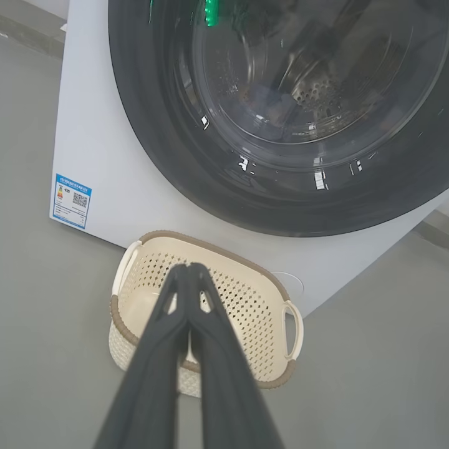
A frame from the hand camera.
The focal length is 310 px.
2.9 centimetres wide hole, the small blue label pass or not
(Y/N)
N
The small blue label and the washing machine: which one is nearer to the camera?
the washing machine
